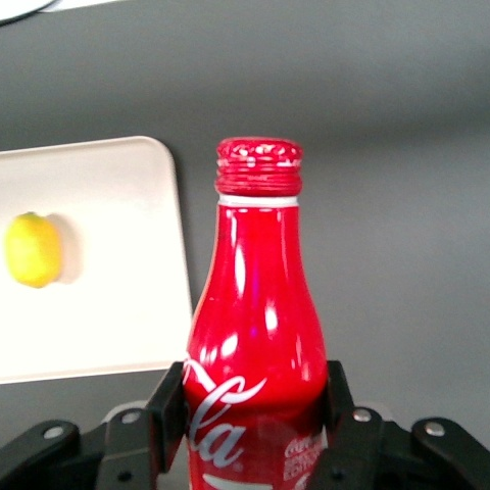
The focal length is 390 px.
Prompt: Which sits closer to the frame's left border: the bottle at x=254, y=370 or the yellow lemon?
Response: The yellow lemon.

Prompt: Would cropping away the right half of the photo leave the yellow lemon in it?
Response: Yes.

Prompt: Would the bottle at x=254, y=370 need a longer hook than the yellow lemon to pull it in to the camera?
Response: No.

